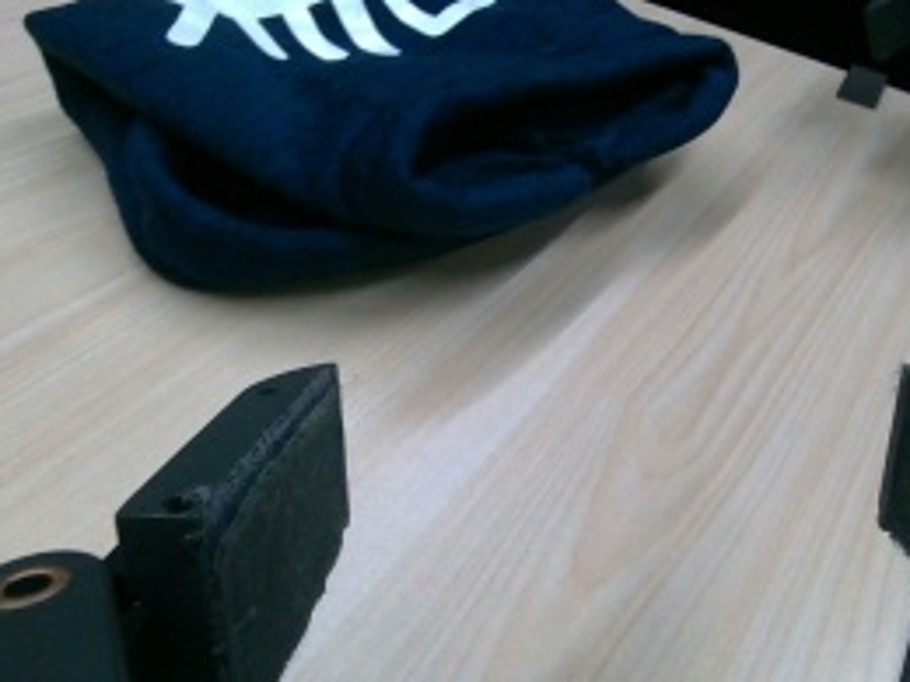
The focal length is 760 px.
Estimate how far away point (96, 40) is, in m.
0.22
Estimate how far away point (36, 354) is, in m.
0.20
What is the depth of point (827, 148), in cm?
34.3
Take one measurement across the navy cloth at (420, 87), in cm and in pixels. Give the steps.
True size: about 19.6 cm
Edges: (103, 159), (673, 31)
Apparent size = sqrt((673 - 103)^2 + (159 - 31)^2) = 584 px
